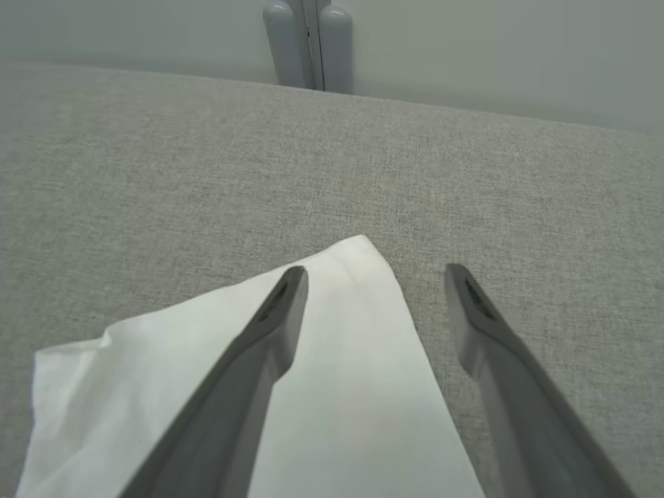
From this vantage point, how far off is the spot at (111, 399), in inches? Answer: 5.3 inches
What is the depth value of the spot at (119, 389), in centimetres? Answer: 13.5 centimetres
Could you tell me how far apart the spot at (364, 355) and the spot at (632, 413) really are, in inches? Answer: 4.4 inches
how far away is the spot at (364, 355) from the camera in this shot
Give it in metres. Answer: 0.137 metres
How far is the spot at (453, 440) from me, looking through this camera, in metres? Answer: 0.124 metres
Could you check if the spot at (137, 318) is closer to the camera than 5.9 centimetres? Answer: nope
